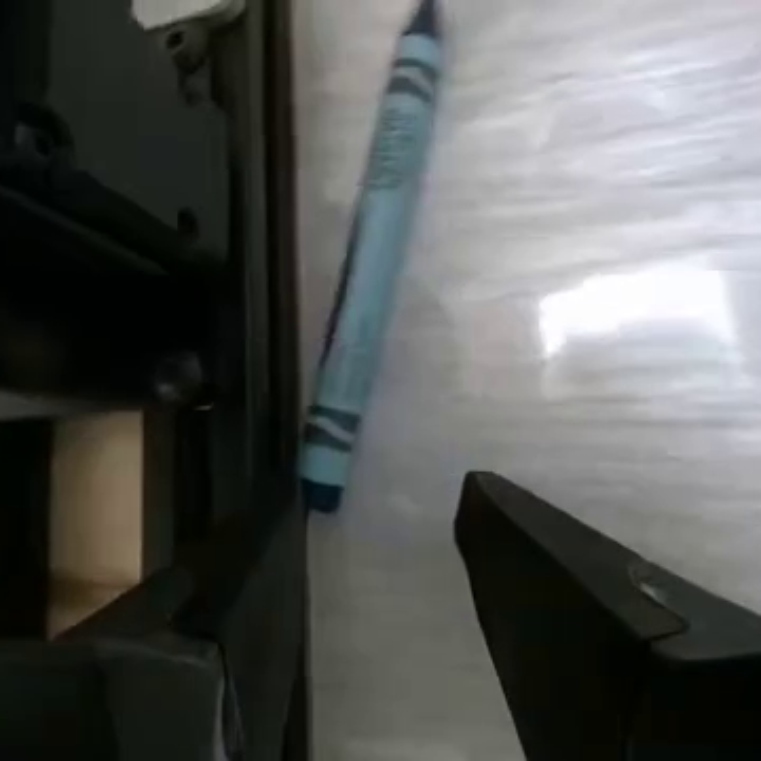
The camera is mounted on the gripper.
Input: Looking down the gripper's axis, how far ahead of the tips is the teal crayon at (x=390, y=189) in cm? A rough figure will do.
Output: approx. 2 cm
Input: quick one: wrist camera frame, up or down for the fingers to point at the teal crayon at (x=390, y=189)
Output: up
